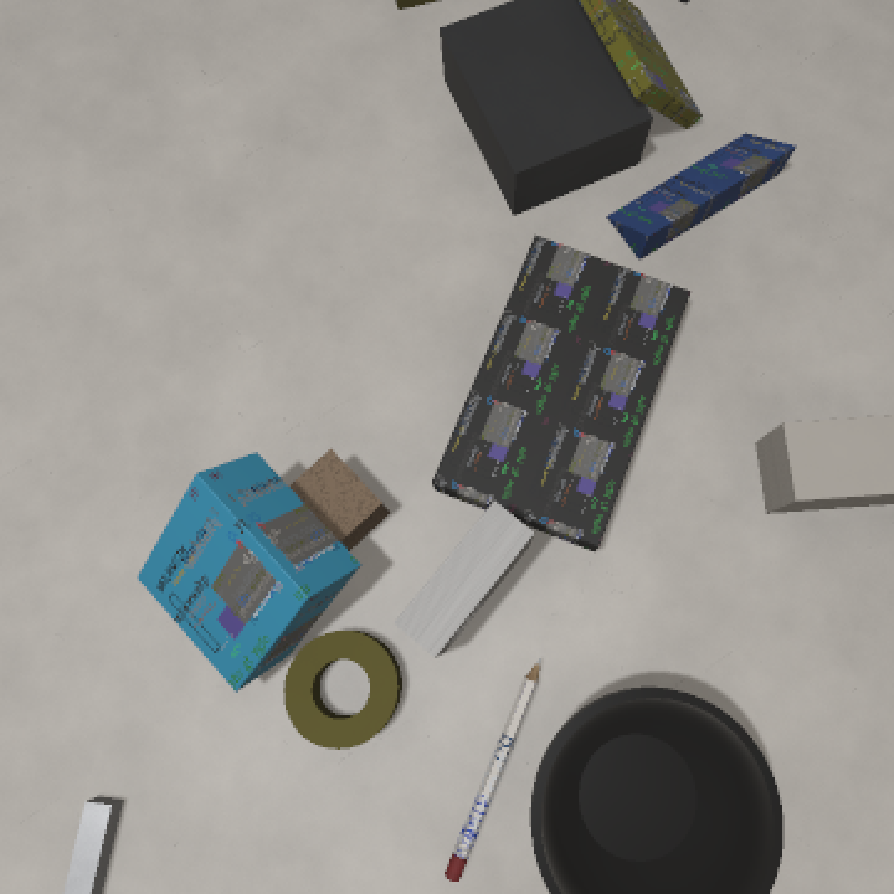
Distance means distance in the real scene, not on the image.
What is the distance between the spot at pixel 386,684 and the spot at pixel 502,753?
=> About 76 millimetres
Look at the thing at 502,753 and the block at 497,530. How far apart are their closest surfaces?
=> About 45 millimetres
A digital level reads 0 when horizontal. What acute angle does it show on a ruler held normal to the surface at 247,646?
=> About 51 degrees
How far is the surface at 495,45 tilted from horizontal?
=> About 0 degrees
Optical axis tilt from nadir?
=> About 14 degrees
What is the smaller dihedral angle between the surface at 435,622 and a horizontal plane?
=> About 0 degrees
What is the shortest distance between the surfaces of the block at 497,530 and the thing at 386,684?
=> About 18 millimetres
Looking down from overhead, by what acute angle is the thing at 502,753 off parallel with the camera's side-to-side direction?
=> About 66 degrees
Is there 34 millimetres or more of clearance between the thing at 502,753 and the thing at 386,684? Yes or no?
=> Yes
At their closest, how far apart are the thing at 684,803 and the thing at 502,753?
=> About 28 millimetres
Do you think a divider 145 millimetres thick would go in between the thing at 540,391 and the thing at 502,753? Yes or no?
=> No
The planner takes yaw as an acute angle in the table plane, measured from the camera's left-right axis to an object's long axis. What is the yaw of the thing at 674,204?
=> About 32 degrees
